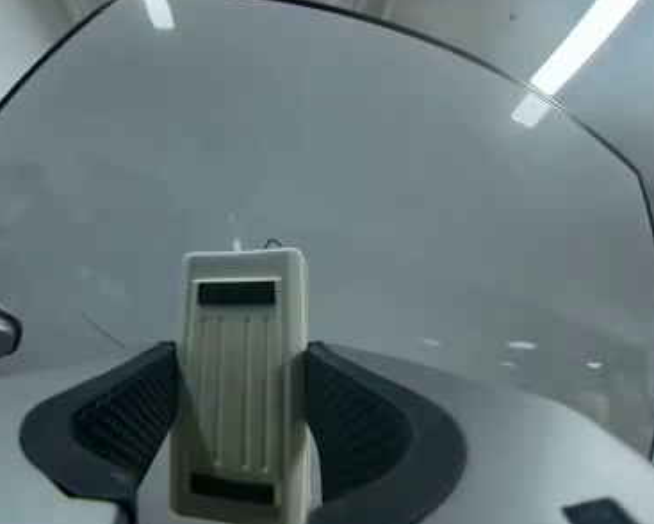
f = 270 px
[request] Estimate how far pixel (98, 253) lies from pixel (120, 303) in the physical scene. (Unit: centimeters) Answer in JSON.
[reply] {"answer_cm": 5.2}
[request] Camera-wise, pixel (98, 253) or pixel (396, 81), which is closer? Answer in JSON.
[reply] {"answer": "pixel (98, 253)"}
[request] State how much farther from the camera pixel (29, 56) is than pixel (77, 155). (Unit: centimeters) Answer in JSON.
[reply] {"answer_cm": 77.8}
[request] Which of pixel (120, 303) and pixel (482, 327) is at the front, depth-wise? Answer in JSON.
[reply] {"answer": "pixel (120, 303)"}
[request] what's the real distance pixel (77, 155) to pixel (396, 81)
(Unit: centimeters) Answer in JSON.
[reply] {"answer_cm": 41.3}
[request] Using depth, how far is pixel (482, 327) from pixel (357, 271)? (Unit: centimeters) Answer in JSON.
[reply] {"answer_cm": 13.7}
